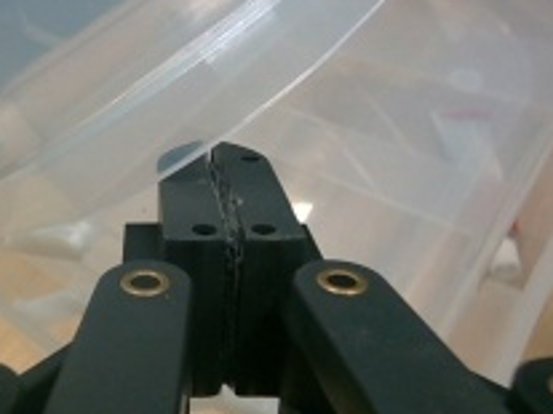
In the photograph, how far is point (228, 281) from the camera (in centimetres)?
9.0

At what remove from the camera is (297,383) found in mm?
83

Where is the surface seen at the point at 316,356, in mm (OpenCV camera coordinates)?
(4, 18, 73)

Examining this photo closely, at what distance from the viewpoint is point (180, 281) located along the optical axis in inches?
3.04

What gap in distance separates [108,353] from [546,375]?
0.046 m

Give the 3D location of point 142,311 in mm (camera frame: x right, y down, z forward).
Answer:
(-17, 13, 70)

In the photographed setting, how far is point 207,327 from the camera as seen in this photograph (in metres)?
0.089

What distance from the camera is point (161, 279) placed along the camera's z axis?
78 millimetres

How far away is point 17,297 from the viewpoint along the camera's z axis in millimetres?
314

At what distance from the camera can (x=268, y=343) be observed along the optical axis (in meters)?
0.092

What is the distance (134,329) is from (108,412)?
14 mm

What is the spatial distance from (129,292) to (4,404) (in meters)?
0.023

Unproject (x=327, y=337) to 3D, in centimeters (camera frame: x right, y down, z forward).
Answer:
(0.5, 1.5, 6.9)

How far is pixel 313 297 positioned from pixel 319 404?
0.015m

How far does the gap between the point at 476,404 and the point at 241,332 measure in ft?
0.126

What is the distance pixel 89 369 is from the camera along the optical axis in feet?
0.194

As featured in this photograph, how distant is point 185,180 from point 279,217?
25 millimetres

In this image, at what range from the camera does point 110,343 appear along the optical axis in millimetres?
64
